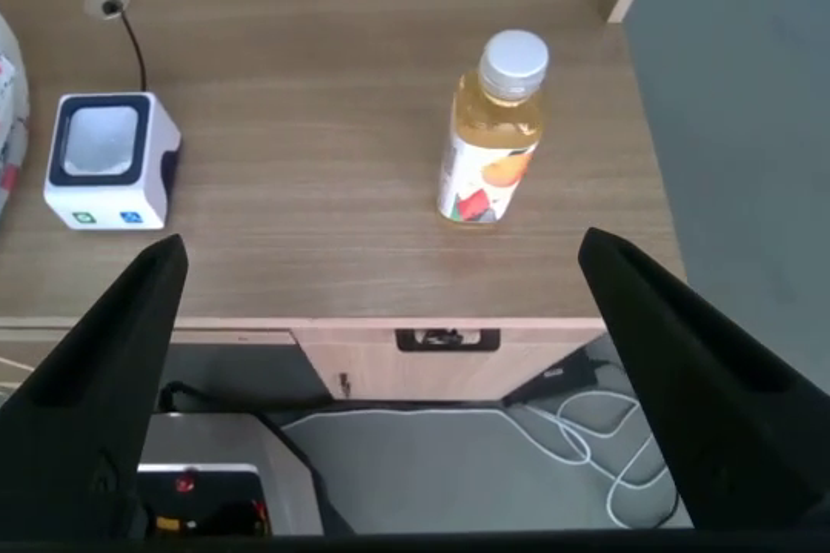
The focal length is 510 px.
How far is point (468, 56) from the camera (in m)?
0.541
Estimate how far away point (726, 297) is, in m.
1.194
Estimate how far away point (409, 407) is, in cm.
112.3
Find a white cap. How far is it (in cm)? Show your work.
Location: (515, 54)
Opposite edges: (514, 31), (514, 99)
Size in the image = 99 - 31 = 68 px
Real size ≈ 4.0 cm
Depth = focal length · real size / size in the image = 510 · 4.0 / 68 = 30.0 cm
